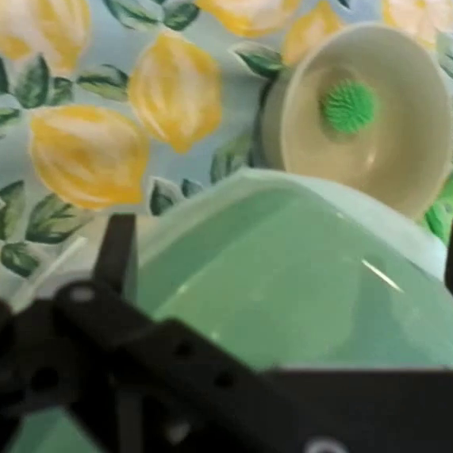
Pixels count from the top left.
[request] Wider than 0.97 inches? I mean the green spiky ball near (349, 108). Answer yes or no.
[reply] yes
